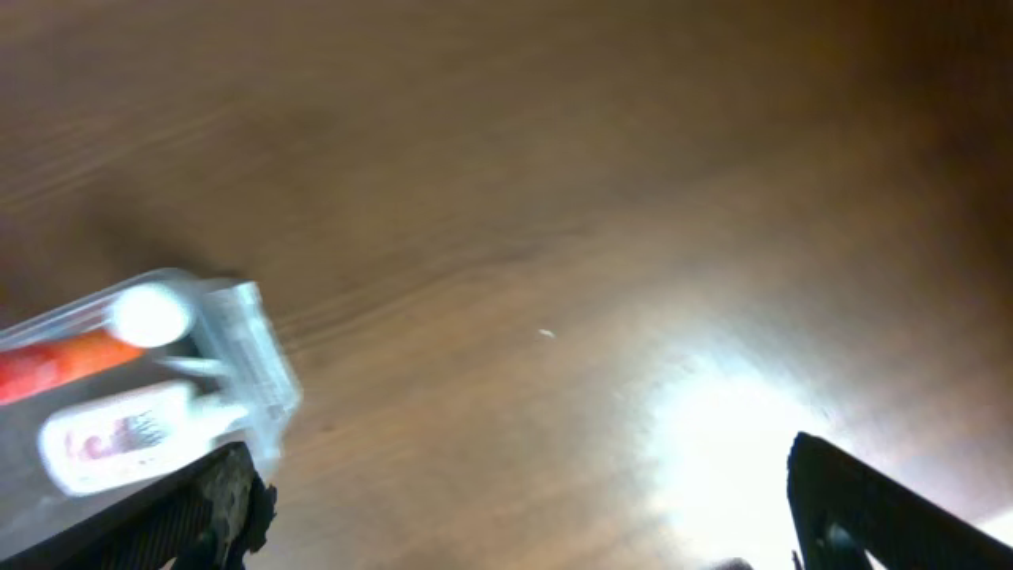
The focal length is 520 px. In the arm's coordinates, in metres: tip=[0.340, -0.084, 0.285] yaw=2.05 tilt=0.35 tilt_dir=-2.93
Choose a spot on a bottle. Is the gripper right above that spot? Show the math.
Bottle: pixel (117, 440)
Going straight down, the gripper lands at: (466, 292)
Error right in the image ~ -0.236 m
Error up in the image ~ -0.096 m
Image right, in the arm's axes = (cos(yaw), sin(yaw)) = (cos(2.05), sin(2.05)) = (-0.461, 0.887)
Image up, in the arm's axes = (-sin(yaw), cos(yaw)) = (-0.887, -0.461)
Move = error right * image right + error up * image up = -0.236 * (-0.461, 0.887) + (-0.096) * (-0.887, -0.461) = (0.194, -0.165) m
Goal = tip + move = (0.340, -0.084) + (0.194, -0.165) = (0.534, -0.249) m
Length of the move = sqrt(0.194**2 + (-0.165)**2) = 0.255 m
Lined up (within 0.02 m)? 0.255 >= 0.02, so no
